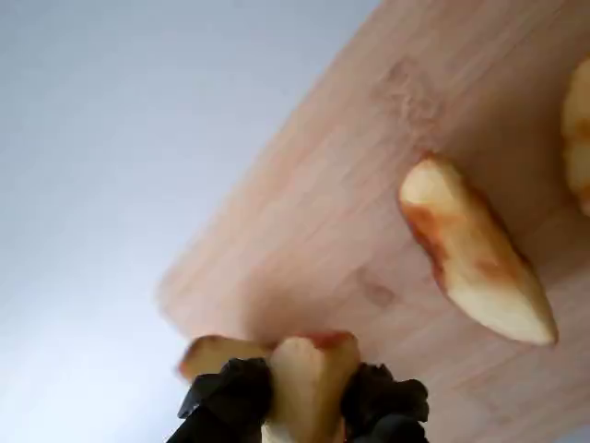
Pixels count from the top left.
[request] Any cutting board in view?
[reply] yes
